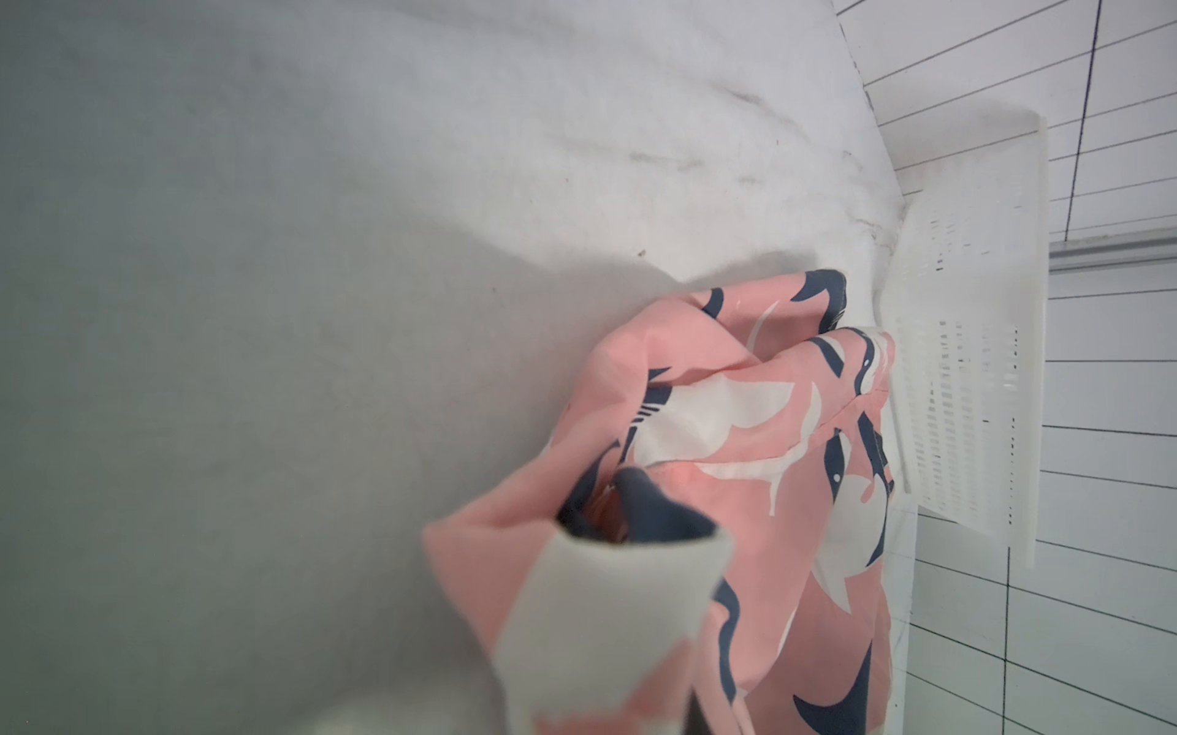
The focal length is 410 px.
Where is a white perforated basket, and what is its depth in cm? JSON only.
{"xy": [962, 299], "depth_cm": 32.3}
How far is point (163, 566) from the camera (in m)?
0.064
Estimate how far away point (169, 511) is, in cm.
6.4
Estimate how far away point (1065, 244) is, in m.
0.523
